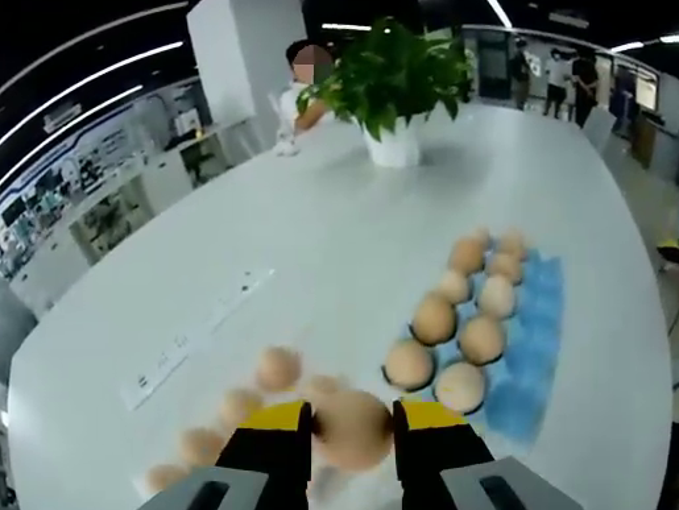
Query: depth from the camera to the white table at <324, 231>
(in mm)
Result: 467 millimetres
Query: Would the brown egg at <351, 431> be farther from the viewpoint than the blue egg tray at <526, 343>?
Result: nope
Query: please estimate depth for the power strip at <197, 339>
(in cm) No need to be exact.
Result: 32 centimetres
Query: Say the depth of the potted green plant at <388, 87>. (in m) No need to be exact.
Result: 0.47 metres
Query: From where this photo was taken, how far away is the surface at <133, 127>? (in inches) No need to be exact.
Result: 148 inches
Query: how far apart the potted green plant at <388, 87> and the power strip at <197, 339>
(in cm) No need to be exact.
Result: 54 centimetres
